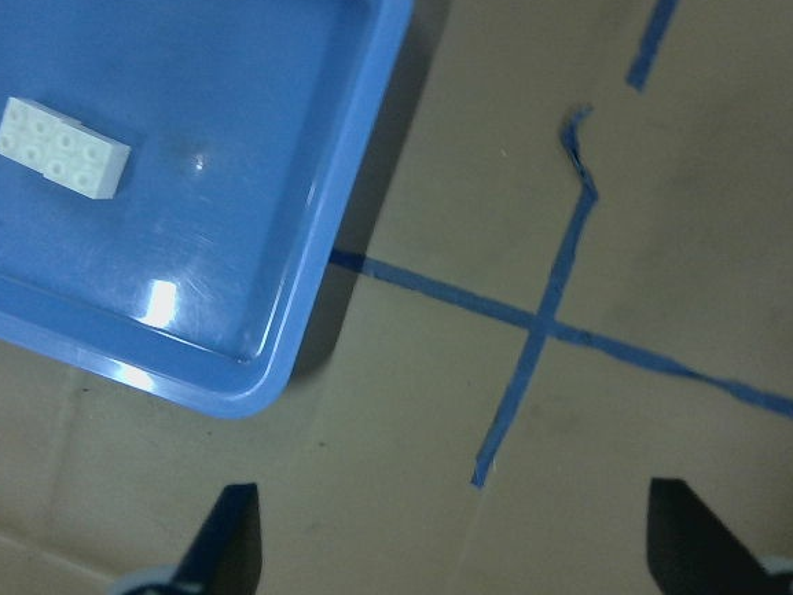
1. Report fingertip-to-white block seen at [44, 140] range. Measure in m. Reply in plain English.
My estimate: 0.305m.
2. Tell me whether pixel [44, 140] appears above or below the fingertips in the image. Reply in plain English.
Pixel [44, 140] appears above the fingertips in the image.
